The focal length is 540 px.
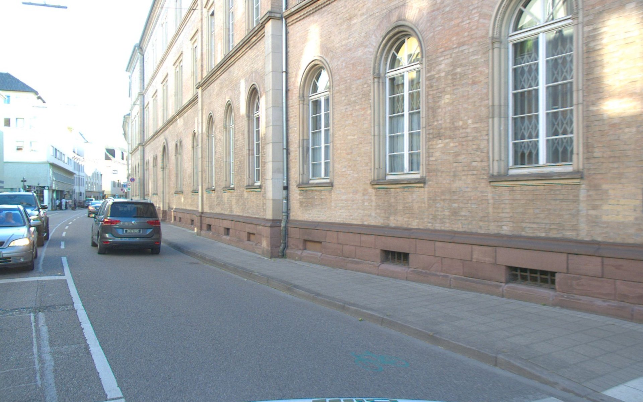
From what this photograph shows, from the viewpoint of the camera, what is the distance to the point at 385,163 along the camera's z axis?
1094 centimetres

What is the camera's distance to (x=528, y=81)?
8.48m

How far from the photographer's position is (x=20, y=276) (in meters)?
11.3

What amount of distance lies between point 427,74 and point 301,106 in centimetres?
440

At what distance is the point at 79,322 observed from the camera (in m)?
7.02

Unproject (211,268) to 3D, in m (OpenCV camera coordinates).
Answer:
(-2.85, 1.66, 13.31)

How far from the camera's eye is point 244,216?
1664cm

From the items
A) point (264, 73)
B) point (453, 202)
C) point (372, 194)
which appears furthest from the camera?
point (264, 73)

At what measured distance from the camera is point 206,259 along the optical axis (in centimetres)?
1496

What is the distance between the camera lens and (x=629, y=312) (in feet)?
21.6

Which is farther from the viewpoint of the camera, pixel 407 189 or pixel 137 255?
pixel 137 255

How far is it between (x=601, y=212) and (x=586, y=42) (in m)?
2.16

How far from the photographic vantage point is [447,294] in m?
8.30

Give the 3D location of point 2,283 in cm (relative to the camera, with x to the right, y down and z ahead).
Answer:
(-622, 157, 1037)

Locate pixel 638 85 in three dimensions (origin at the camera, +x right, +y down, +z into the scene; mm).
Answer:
(3813, -1313, 6613)

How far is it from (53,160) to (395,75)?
264 feet

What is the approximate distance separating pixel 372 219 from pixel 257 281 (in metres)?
2.69

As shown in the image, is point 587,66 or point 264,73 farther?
point 264,73

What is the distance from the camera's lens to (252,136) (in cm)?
1624

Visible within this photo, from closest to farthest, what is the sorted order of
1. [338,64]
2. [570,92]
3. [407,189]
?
[570,92] < [407,189] < [338,64]

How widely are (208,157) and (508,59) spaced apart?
15108mm

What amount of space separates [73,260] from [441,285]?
9912 millimetres

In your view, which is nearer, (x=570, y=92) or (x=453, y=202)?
(x=570, y=92)
